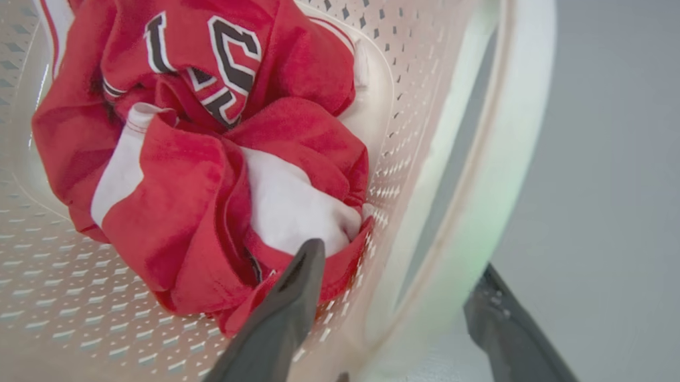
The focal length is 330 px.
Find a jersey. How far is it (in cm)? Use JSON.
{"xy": [207, 163], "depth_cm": 15.1}
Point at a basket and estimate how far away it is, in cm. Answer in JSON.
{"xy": [97, 350], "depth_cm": 15.7}
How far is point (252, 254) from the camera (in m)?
0.158
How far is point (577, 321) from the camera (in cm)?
25.9
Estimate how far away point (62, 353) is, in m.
0.149
